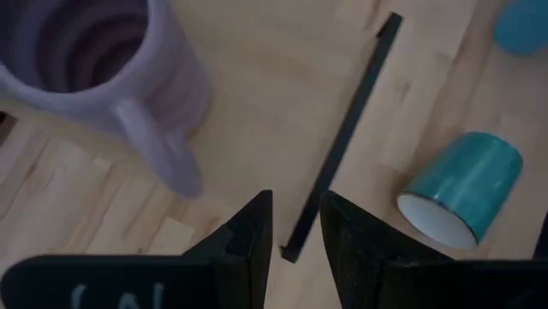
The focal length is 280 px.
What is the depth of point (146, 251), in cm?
35.2
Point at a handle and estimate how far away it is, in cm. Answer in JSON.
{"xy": [145, 134], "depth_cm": 13.3}
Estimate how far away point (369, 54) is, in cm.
24.1
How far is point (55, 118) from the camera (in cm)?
22.3
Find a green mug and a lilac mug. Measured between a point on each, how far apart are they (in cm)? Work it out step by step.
Green mug: pixel (451, 200), depth ≈ 28.8 cm
Lilac mug: pixel (74, 52), depth ≈ 17.2 cm
Offset across the image ≈ 32.9 cm
Depth offset = 28.8 − 17.2 = 11.6 cm
Total distance = √(offset across the image² + depth offset²) = √(32.9² + 11.6²) = 34.9 cm
